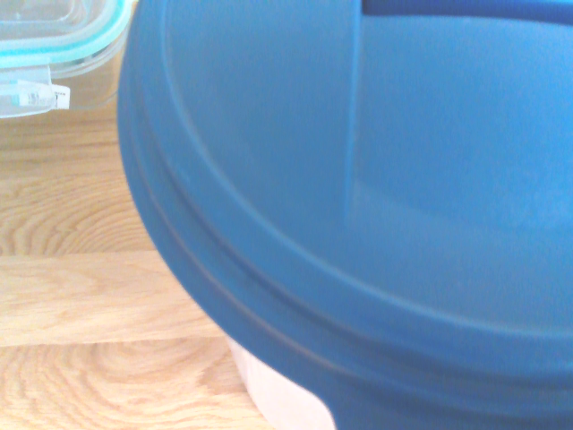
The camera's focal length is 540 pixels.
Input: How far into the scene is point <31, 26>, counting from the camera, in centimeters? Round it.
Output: 29 centimeters, roughly.
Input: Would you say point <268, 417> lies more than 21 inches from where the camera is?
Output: no
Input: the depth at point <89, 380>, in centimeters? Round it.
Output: About 27 centimeters.
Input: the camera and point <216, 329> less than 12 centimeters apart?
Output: no
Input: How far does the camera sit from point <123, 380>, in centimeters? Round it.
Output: I'd estimate 27 centimeters.
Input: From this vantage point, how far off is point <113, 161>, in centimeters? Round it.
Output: Around 33 centimeters.
